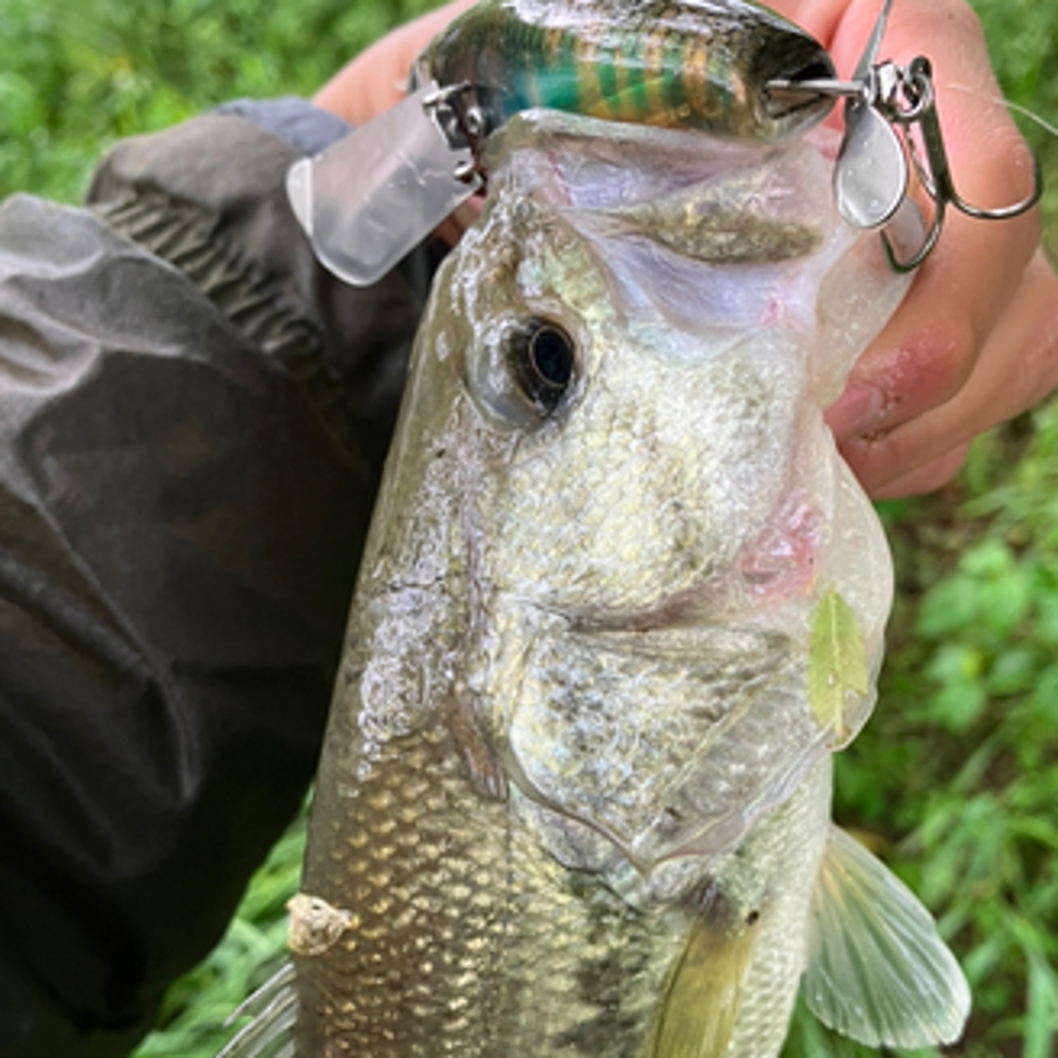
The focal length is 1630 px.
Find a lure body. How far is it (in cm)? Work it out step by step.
Pixel: (630, 53)
Endpoints: (433, 40), (833, 69)
Size in the image = √((833 - 433)² + (69 - 40)²) = 401 px
True size ≈ 4.8 cm
Distance = focal length · true size / size in the image = 1630 · 4.8 / 401 = 19.5 cm
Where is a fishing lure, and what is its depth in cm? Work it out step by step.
Pixel: (630, 79)
Endpoints: (295, 169), (927, 66)
Size in the image = √((927 - 295)² + (169 - 66)²) = 640 px
True size ≈ 7.9 cm
Distance = focal length · true size / size in the image = 1630 · 7.9 / 640 = 20.1 cm
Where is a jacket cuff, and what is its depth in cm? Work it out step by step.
Pixel: (269, 256)
Endpoints: (156, 137), (398, 401)
Size in the image = √((398 - 156)² + (401 - 137)²) = 358 px
True size ≈ 7.2 cm
Distance = focal length · true size / size in the image = 1630 · 7.2 / 358 = 32.8 cm
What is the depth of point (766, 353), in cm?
21.0
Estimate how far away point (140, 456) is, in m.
0.295
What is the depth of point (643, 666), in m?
0.221
